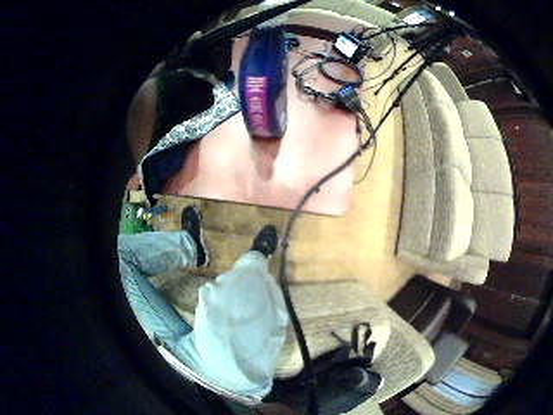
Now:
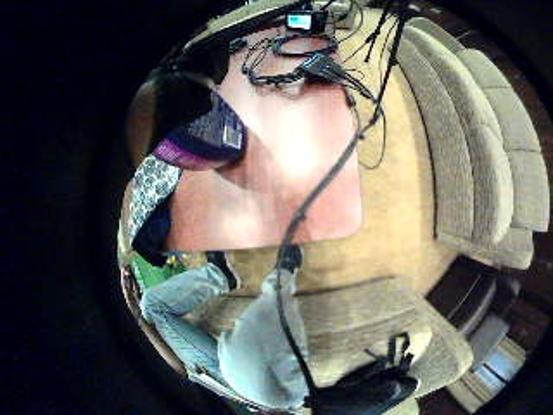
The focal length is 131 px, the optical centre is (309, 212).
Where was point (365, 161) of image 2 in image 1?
[352, 175]
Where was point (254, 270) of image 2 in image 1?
[226, 250]
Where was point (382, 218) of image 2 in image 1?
[353, 227]
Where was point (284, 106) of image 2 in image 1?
[314, 115]
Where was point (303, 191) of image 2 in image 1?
[314, 176]
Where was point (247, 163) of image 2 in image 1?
[278, 145]
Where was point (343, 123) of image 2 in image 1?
[349, 143]
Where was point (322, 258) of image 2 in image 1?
[294, 252]
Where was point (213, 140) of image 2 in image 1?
[276, 120]
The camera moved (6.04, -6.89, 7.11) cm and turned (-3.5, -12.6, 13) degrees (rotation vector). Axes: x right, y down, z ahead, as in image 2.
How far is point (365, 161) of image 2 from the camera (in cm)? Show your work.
In image 1: (352, 175)
Lens distortion: too large to triangulate
Depth by eye ≈ 61.5 cm
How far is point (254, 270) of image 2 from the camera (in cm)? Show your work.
In image 1: (226, 250)
Lens distortion: too large to triangulate
Depth by eye ≈ 70.5 cm
